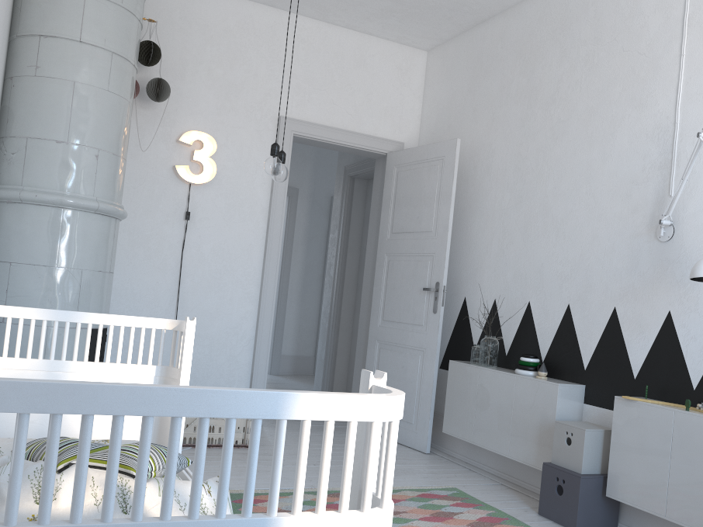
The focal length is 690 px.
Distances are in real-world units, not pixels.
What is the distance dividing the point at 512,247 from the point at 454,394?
97cm

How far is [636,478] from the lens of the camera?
9.82 feet

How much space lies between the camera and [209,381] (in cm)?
464

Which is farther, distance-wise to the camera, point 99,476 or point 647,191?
point 647,191

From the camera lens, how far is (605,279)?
3.52m

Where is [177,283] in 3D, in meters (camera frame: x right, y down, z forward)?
(-1.16, 0.13, 4.55)

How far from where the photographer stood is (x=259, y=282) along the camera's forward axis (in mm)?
4799

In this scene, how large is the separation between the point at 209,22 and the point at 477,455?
3326mm

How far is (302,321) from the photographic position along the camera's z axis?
26.7 feet

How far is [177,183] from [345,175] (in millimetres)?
2145

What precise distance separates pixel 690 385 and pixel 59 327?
3.08 metres

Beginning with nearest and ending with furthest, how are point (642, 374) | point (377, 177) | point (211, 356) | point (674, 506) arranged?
point (674, 506)
point (642, 374)
point (211, 356)
point (377, 177)

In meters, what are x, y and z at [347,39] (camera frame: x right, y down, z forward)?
(-0.03, -1.65, 5.11)

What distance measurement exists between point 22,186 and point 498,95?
292 centimetres

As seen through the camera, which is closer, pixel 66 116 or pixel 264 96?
pixel 66 116

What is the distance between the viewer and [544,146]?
4.06 meters

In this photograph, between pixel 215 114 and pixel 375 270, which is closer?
pixel 215 114

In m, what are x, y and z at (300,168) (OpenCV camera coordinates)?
(-0.60, -1.11, 8.07)

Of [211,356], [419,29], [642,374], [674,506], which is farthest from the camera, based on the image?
[419,29]

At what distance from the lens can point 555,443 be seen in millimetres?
3329

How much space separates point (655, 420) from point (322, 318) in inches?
157

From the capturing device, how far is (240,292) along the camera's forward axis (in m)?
4.73

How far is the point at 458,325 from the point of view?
461 cm
